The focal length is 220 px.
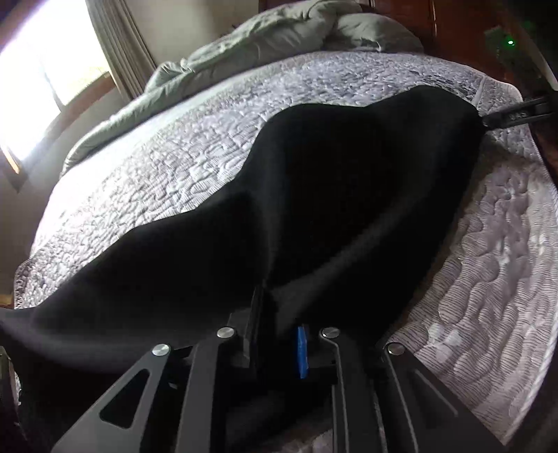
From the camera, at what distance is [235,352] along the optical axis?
0.223 ft

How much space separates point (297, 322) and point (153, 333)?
3.89 inches

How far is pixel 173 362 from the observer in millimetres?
63

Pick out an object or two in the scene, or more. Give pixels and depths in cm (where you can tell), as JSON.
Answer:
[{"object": "grey quilted bed", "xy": [174, 156], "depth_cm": 28.1}, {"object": "pillow", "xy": [377, 31]}, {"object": "bright window", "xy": [35, 70]}, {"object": "wooden headboard", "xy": [453, 27]}, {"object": "rumpled green duvet", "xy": [243, 52]}, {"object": "black pants", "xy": [348, 192], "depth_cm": 11.8}]

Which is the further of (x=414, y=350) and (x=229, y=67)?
(x=229, y=67)

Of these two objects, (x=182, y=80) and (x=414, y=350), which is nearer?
(x=414, y=350)

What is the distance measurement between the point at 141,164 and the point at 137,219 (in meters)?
0.191

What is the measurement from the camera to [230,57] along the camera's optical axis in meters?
0.617

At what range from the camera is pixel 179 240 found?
0.132 m

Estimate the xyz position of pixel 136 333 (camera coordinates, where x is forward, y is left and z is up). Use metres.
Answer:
(0.117, 0.102, -0.069)

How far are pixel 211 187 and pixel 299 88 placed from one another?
27.9 cm

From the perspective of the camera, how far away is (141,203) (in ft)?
0.760

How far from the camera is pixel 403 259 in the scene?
106 mm

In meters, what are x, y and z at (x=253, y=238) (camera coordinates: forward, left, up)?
(0.129, 0.015, -0.001)

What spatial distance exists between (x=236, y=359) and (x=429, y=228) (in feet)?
0.414

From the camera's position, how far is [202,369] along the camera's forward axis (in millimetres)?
55

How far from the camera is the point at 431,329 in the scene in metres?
0.089
